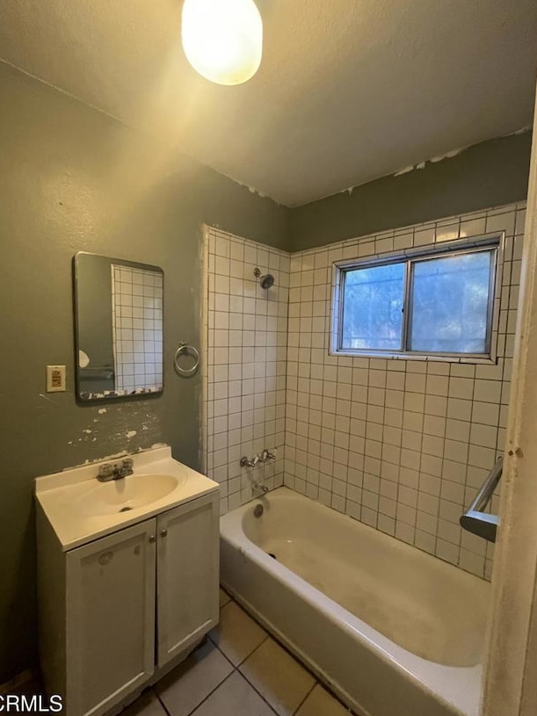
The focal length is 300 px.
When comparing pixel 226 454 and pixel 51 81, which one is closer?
pixel 51 81

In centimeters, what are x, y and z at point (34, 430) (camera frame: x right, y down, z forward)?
(-95, 30, 122)

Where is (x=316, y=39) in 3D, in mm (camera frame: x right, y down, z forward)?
(158, -1043, 1010)

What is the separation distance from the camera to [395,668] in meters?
1.05

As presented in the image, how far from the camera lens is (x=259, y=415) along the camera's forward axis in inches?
83.8

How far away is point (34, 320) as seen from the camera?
3.96 feet

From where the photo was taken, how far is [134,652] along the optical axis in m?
1.11

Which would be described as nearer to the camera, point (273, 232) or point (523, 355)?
point (523, 355)

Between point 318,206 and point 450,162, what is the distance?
78cm

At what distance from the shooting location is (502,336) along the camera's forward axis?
1.41 m

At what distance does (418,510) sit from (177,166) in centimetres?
228

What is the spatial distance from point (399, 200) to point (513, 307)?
0.83 meters

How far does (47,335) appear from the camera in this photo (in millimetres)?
1238

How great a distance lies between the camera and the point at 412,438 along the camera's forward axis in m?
1.69

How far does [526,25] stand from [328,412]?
182 centimetres

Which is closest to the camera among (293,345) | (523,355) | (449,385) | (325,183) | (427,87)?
(523,355)

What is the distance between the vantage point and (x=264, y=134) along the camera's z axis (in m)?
1.47

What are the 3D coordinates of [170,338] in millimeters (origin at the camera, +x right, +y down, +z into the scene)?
(-526, -101, 1620)

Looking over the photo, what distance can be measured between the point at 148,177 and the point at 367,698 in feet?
7.91

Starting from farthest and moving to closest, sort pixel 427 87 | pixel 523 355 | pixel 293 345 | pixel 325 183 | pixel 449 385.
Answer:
pixel 293 345 > pixel 325 183 > pixel 449 385 > pixel 427 87 > pixel 523 355

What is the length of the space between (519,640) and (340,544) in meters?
1.83

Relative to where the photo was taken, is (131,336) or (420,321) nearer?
(131,336)

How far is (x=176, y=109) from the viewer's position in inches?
52.5
